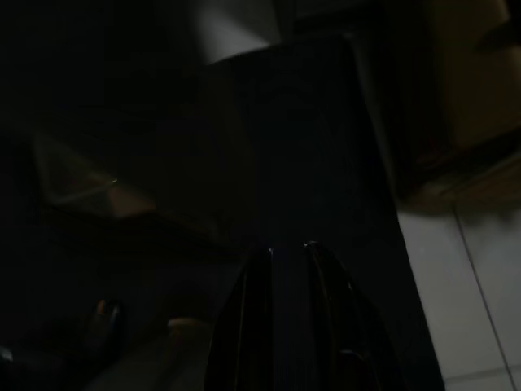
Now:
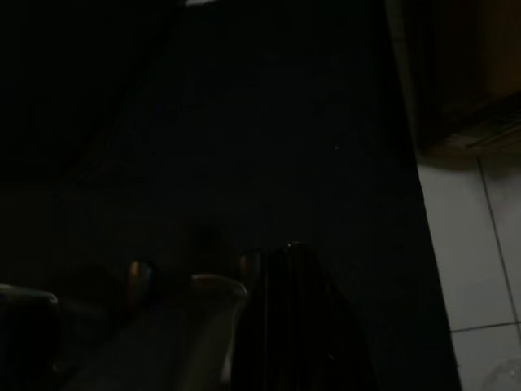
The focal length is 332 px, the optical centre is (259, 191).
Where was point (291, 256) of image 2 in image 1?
on the gripper
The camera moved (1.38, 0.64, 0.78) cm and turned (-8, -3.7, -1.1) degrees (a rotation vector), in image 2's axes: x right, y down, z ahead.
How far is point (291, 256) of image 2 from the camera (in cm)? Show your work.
Same point in image 1: it moves with the camera, so can't triangulate
Depth ≈ 8.8 cm
